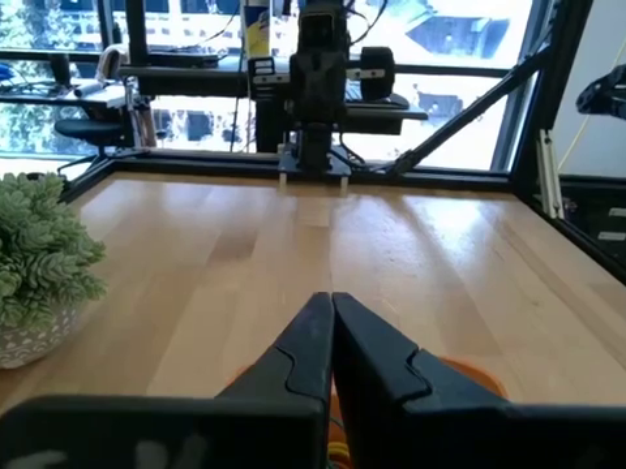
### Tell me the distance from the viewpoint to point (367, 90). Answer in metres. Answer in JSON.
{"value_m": 0.564}

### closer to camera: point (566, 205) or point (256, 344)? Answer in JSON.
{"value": "point (256, 344)"}

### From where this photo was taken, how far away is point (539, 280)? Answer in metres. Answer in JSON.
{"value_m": 0.490}

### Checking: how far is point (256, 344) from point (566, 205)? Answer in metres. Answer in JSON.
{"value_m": 0.636}

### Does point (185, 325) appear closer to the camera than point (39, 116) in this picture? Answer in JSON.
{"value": true}

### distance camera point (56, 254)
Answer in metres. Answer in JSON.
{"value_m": 0.265}

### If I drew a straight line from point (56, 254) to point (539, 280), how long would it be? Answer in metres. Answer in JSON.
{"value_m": 0.478}

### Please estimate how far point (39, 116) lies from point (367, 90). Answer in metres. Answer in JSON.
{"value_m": 3.444}

